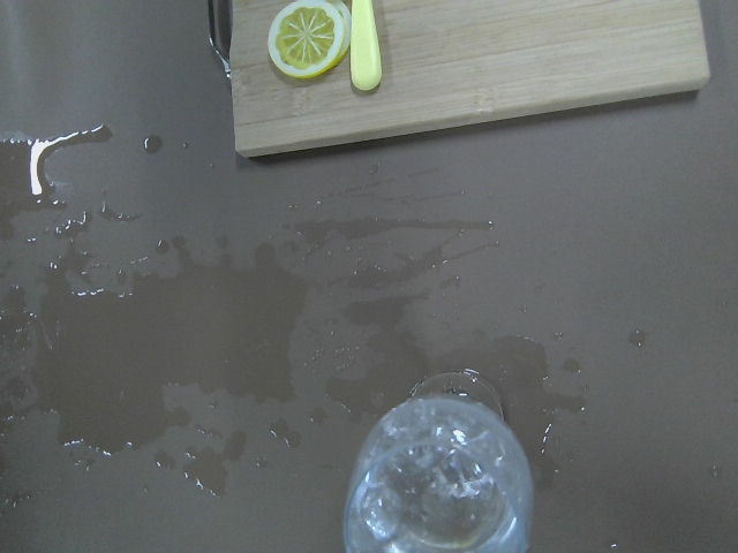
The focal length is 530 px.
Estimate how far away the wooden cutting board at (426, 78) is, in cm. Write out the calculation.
True size ≈ 33.0 cm
Edge pixels: (232, 78), (707, 78)
Size in pixels = 707 - 232 = 475 px
Distance from the camera = focal length * true size / size in pixels = 530 * 33.0 / 475 = 36.8 cm
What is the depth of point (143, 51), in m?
0.444
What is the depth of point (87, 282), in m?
0.439
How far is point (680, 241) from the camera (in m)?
0.354
